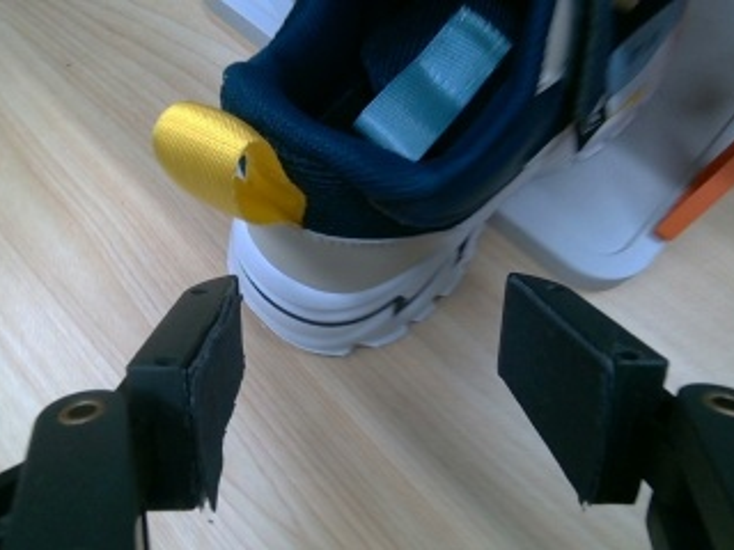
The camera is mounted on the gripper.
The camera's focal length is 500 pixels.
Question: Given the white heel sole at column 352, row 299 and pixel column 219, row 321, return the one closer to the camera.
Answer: Pixel column 219, row 321.

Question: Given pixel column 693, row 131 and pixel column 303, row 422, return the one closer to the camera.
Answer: Pixel column 303, row 422.

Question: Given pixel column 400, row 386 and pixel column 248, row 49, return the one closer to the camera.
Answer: Pixel column 400, row 386.

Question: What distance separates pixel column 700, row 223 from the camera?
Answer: 8.1in.

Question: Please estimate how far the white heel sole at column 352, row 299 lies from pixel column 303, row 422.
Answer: 2.1in.

